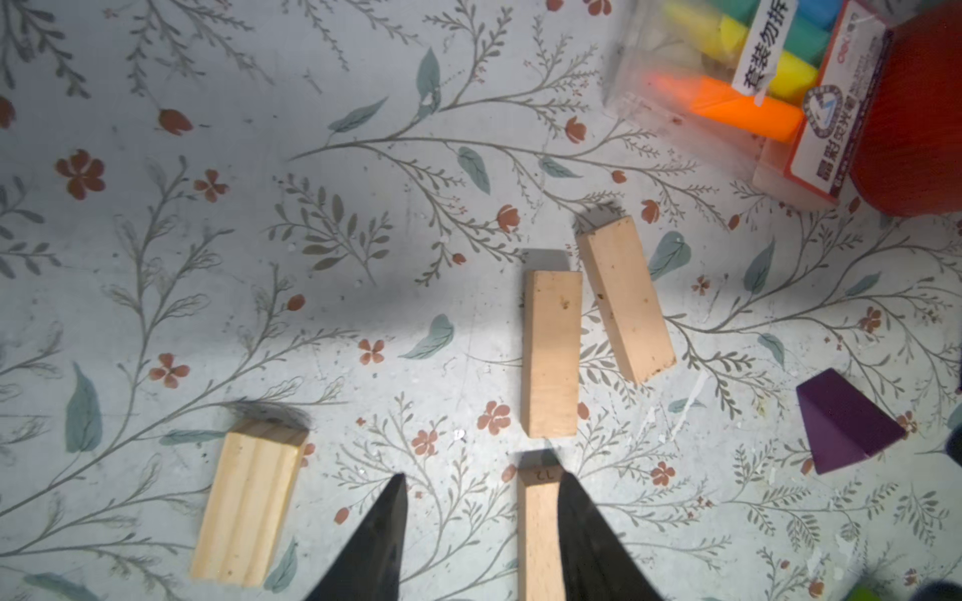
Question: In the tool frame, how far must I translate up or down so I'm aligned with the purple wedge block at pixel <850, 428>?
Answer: The up/down offset of the purple wedge block at pixel <850, 428> from the tool axis, in the gripper's own frame, is 5.6 cm down.

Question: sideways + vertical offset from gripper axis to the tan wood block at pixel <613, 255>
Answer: Move 6.5 cm to the right and 3.3 cm up.

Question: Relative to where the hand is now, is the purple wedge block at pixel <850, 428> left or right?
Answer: The answer is right.

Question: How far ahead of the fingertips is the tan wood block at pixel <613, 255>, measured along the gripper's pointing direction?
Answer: Estimated 9.2 cm.

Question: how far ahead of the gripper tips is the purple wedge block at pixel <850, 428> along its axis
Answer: Looks like 7.4 cm.

